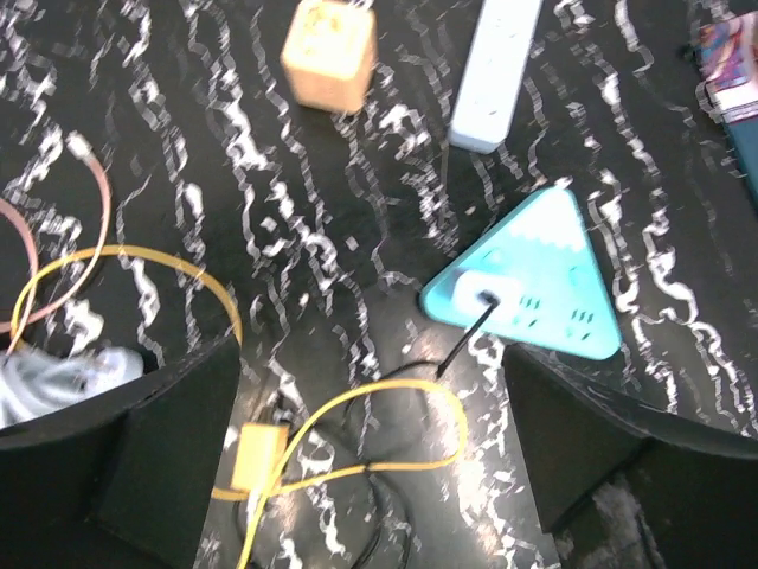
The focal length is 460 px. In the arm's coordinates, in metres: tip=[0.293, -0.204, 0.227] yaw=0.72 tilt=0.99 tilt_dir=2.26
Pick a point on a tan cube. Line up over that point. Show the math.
Tan cube: at (329, 46)
Spot straight below the gripper: (361, 347)
Gap right in the picture ≈ -0.028 m
Gap up in the picture ≈ 0.215 m
Picture right, in the arm's axes = (cos(yaw), sin(yaw)) = (cos(0.72), sin(0.72)) = (0.752, 0.659)
Picture up, in the arm's axes = (-sin(yaw), cos(yaw)) = (-0.659, 0.752)
Move = gap right · picture right + gap up · picture up = -0.028 · (0.752, 0.659) + 0.215 · (-0.659, 0.752) = (-0.163, 0.143) m
Target = tip + move = (0.293, -0.204) + (-0.163, 0.143) = (0.130, -0.061) m
Length of the move = √((-0.163)² + 0.143²) = 0.217 m
Lined up already (within 0.02 m)? 0.217 ≥ 0.02, so no
